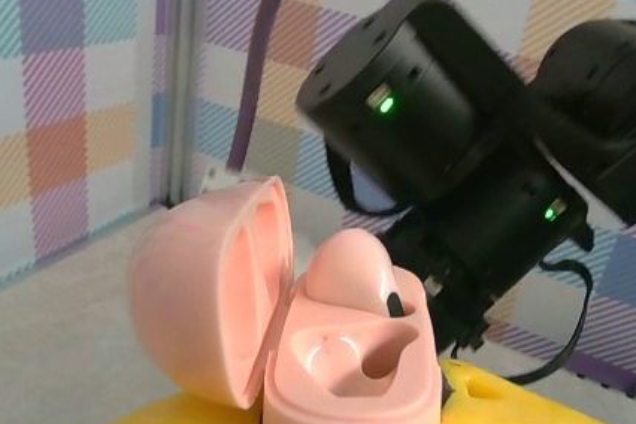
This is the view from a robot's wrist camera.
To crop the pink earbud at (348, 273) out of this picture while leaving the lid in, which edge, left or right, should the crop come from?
Right.
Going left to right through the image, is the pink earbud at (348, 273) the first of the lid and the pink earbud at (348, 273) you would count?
No.
